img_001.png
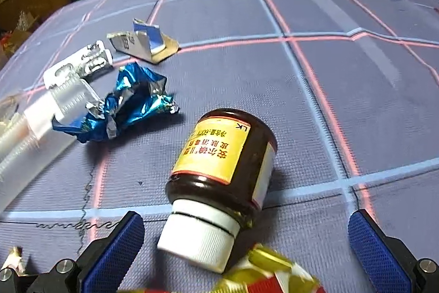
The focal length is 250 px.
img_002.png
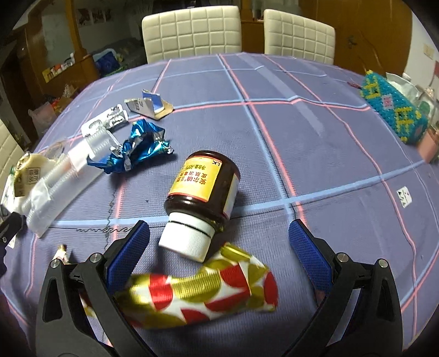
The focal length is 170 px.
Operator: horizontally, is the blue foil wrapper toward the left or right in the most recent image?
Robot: Left.
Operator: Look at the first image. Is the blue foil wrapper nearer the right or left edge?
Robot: Left.
